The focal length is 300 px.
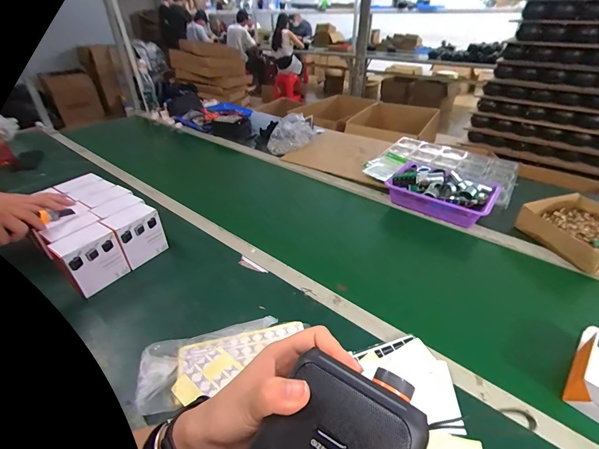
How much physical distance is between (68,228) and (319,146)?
2.904 feet

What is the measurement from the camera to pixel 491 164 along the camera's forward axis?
3.708 feet

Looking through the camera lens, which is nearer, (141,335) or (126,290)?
(141,335)

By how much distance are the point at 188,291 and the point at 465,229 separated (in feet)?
2.323

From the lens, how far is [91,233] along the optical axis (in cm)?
62.2

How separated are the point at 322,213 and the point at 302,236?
131 mm

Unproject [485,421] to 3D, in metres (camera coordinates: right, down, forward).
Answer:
(0.263, 0.279, 0.430)

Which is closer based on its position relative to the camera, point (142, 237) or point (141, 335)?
point (141, 335)

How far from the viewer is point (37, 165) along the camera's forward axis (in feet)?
3.510

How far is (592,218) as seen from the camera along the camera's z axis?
78.3cm

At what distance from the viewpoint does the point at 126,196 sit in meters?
0.761

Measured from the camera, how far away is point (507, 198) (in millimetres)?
915

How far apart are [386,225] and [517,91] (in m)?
1.637

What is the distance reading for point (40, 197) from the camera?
0.689 m

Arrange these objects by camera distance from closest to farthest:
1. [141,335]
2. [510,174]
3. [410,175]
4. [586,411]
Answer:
[586,411] < [141,335] < [410,175] < [510,174]

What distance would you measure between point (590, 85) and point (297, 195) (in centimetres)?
185.1

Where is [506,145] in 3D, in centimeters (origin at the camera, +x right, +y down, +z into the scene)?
(138.1, -53.0, 203.1)

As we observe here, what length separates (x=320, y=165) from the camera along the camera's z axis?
1146mm

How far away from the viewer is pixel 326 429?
173 millimetres

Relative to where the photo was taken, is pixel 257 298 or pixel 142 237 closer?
pixel 257 298

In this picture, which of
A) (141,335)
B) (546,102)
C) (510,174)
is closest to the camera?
(141,335)

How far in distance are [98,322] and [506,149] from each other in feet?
7.870

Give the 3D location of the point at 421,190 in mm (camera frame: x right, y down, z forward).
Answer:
(352, -97, 878)
